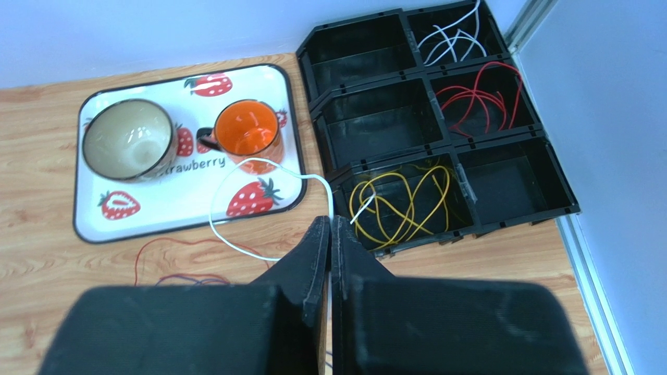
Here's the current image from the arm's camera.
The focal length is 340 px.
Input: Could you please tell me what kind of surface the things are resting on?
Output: A light wood-grain tabletop
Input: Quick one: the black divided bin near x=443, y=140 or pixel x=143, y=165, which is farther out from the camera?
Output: Pixel x=143, y=165.
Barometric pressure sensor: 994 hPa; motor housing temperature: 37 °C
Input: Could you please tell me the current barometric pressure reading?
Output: The barometric pressure reading is 994 hPa.
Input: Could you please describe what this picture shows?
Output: A dark gripper is over a wooden surface with a strawberry-patterned tray carrying a bowl and an orange mug, beside black compartments holding white, red and yellow cables, with a white cable at its fingertips and more loose cables nearby.
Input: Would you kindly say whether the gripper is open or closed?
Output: It looks closed
